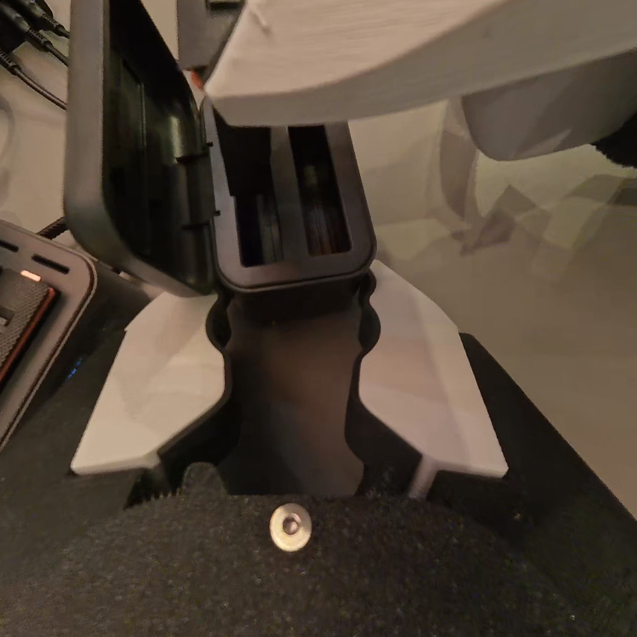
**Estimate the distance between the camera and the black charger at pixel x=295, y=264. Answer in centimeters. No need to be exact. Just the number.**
10

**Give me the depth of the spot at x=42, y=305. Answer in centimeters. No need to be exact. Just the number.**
9

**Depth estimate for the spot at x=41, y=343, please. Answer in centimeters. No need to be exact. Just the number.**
9

